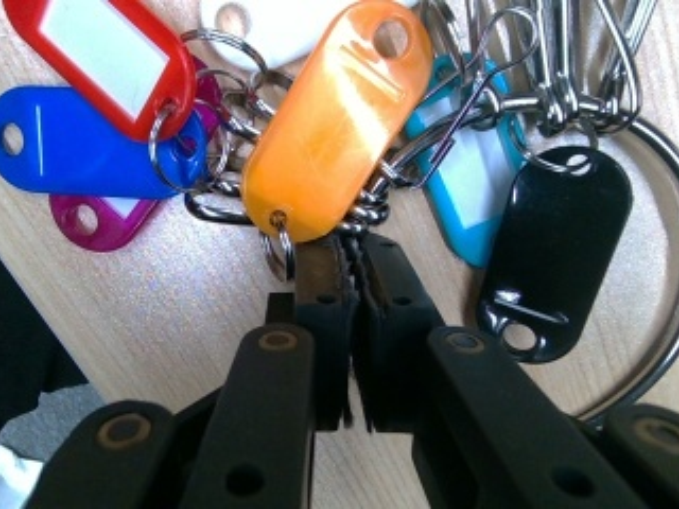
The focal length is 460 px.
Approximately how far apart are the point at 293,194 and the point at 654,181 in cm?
8.1

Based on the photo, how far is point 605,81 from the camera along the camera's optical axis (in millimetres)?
100

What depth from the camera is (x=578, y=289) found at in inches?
4.33

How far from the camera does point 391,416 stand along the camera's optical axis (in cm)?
8.3

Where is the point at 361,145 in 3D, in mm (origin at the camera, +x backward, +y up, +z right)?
(-93, 22, 4)

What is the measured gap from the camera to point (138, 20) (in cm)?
8.5

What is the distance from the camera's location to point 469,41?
9.6cm

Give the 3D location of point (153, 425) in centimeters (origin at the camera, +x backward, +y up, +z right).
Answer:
(-5.6, -2.2, -2.3)

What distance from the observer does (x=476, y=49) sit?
0.095 metres

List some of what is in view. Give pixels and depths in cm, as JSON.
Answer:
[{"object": "orange plastic key tag", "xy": [338, 117], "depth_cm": 9.1}]

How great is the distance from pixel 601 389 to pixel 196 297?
106mm

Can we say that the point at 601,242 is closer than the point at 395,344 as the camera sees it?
No

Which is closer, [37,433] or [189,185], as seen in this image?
[189,185]

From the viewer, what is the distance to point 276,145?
92 millimetres

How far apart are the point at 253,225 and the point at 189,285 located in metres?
0.022

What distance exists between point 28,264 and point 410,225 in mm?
90

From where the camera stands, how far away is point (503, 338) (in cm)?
11.6
